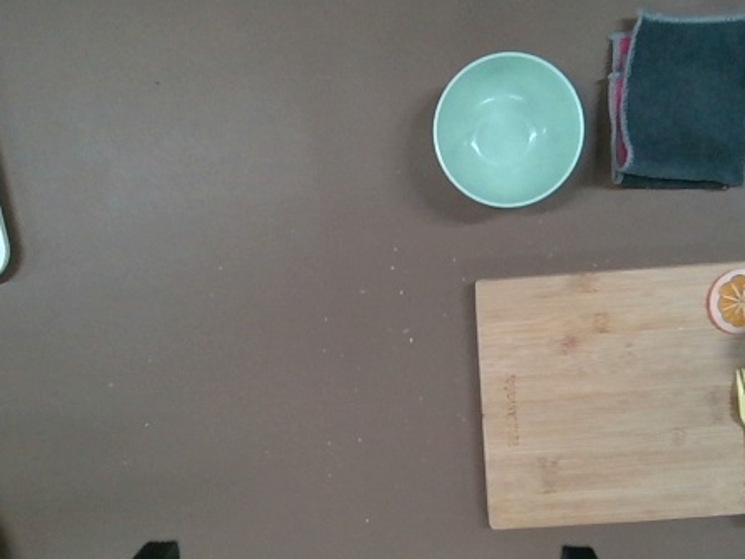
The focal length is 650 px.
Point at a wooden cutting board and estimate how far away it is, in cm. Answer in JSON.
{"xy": [606, 369], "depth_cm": 58.2}
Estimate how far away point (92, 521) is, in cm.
64.0
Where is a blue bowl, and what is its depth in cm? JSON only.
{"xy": [509, 129], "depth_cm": 54.5}
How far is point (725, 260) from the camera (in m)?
0.577
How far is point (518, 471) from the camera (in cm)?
60.2
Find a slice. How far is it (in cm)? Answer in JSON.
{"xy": [740, 297], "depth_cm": 56.4}
